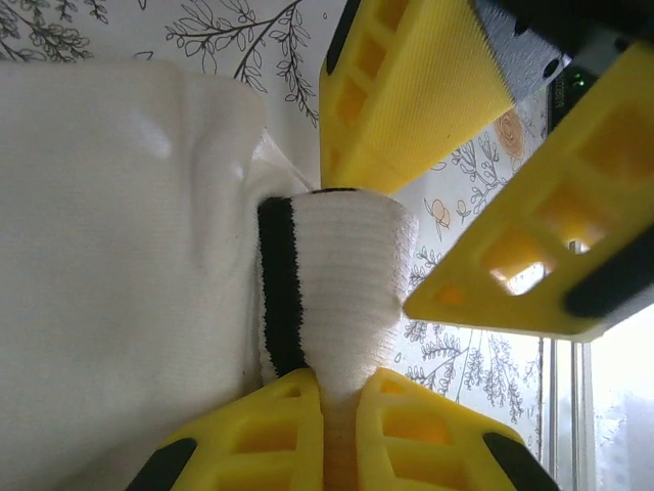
In this photo, of the surface at column 356, row 281 and the surface at column 455, row 399, the more distant one is the surface at column 455, row 399.
The surface at column 332, row 103 sits 10 cm from the camera.
The distance from the camera to the white sock @ column 123, row 256 comes out to 8 cm.
By my estimate, the surface at column 280, row 322 is 9 cm from the camera.
The range from the camera to the surface at column 584, row 394 is 25 cm.
